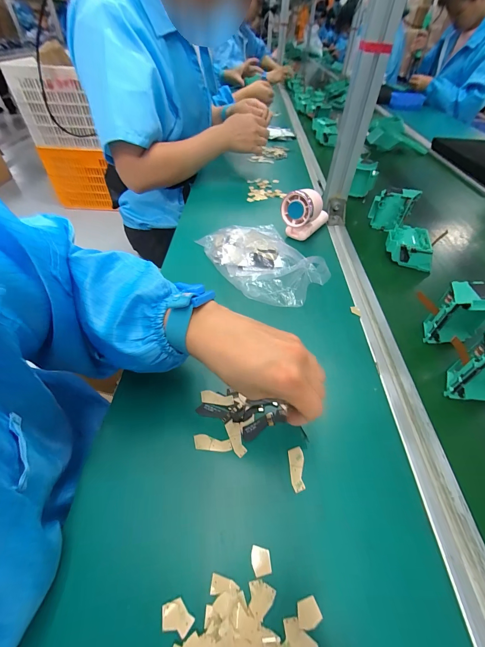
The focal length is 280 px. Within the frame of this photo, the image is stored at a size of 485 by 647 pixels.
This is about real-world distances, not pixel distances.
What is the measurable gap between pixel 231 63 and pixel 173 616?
2.102 meters

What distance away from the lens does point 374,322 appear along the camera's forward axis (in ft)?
1.278

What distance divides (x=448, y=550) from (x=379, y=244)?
0.516 m

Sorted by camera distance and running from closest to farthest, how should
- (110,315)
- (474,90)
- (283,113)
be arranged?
(110,315) → (283,113) → (474,90)

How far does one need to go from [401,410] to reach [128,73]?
26.90 inches

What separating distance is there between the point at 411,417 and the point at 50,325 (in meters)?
0.353

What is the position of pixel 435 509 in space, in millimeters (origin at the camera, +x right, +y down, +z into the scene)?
(166, 160, 242)

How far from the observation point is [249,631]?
7.35 inches

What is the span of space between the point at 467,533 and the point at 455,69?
2060 mm

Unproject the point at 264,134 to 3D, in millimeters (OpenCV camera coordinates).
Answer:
(52, -445, 664)

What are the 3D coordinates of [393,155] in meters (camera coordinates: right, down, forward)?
(0.509, -0.564, 0.948)

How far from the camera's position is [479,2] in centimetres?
128.5

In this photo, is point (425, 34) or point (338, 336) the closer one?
point (338, 336)

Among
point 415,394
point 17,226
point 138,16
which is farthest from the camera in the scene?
point 138,16

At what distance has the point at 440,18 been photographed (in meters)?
1.395

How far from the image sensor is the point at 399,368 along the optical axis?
0.338 metres

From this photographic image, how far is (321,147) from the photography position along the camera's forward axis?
0.952m

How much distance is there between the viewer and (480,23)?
1333 millimetres

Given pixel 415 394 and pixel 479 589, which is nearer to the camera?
pixel 479 589

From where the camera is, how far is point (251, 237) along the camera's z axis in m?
0.472

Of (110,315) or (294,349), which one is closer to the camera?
(294,349)

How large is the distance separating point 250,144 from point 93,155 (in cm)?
148.4

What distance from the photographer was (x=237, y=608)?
0.194m
